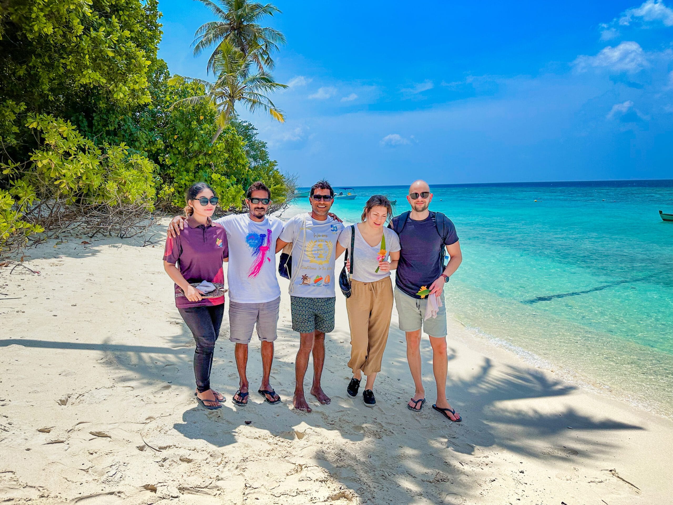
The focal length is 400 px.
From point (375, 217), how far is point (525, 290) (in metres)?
8.46

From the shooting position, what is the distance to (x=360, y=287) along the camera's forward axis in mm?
3527

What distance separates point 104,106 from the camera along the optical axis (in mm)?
11203

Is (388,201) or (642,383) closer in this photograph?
(388,201)

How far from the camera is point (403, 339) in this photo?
586 centimetres

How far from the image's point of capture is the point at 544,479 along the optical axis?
2.83 m

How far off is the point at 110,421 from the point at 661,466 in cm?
435

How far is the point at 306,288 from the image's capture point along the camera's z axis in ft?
11.1

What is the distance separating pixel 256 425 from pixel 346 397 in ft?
3.29

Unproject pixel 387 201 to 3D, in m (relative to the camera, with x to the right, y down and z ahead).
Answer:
(0.46, -0.46, 3.56)

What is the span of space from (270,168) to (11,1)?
18158 millimetres

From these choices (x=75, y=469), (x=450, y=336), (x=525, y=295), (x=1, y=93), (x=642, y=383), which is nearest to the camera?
(x=75, y=469)

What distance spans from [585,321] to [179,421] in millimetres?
7833

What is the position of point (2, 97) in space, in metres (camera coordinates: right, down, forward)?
(-6.27, -2.91, 7.47)

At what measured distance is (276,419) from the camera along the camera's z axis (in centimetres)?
322

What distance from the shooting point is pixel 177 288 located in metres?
3.05

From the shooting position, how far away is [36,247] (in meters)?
7.45

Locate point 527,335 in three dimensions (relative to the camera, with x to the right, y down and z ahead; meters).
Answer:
(3.34, 1.45, 6.97)

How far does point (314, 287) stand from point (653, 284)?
12.1 m

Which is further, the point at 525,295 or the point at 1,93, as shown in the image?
the point at 525,295

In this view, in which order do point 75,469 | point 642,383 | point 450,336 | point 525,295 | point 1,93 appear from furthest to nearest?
point 525,295 > point 1,93 > point 450,336 > point 642,383 > point 75,469

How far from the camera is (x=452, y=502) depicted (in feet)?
8.13

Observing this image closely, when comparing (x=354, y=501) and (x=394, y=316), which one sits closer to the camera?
(x=354, y=501)
